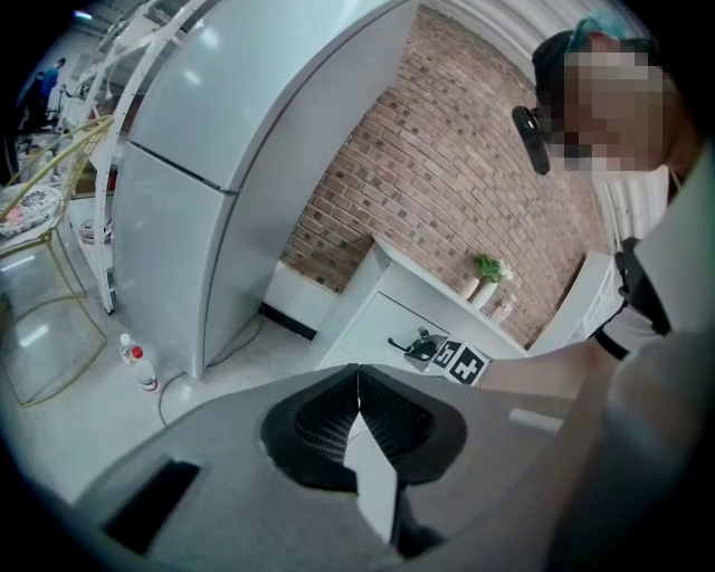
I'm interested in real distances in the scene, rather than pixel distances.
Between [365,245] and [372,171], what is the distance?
371mm

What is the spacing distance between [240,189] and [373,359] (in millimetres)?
497

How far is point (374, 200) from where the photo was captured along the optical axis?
78.2 centimetres

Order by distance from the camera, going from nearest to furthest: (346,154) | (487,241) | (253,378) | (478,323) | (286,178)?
(478,323) → (286,178) → (253,378) → (346,154) → (487,241)

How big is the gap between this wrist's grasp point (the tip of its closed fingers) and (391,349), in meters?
0.335

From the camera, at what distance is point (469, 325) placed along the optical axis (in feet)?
1.234

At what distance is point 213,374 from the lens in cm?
49.8

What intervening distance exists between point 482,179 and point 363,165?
2.162 feet

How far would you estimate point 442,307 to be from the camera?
1.190ft

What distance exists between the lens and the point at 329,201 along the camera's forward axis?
2.572 feet

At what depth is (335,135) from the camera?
507 mm

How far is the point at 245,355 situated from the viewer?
26.16 inches

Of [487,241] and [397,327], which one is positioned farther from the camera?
[487,241]

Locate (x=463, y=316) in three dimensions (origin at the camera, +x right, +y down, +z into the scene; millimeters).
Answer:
(259, 91, 368)

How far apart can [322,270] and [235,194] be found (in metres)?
0.664

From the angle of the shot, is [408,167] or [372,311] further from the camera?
[408,167]

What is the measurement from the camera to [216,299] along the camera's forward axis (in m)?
0.379

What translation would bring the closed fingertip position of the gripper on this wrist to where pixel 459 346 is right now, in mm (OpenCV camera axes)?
(156, 54, 124)

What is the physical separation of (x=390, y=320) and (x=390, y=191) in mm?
661

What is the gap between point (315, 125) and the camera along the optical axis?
348 mm

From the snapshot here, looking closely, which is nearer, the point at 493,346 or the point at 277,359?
the point at 493,346

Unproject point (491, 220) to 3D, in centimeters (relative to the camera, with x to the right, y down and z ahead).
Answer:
(77.6, -34.4, 79.7)

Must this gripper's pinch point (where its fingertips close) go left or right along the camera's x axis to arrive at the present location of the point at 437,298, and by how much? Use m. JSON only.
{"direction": "right", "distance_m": 0.172}

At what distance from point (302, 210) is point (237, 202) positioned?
0.490 m

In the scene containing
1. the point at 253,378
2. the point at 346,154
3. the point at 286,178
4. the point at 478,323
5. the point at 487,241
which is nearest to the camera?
the point at 478,323

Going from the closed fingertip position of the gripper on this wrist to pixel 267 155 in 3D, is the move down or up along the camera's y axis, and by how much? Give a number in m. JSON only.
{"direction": "up", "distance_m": 0.307}

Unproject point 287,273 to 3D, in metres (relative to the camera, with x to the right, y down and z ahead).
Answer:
(-0.382, -0.036, 0.880)
